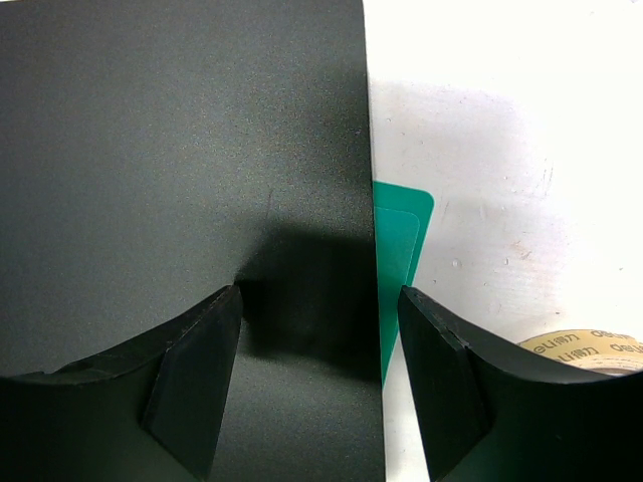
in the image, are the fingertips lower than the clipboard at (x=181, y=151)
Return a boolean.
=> true
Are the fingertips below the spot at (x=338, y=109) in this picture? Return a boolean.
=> true
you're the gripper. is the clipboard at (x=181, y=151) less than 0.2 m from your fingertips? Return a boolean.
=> true
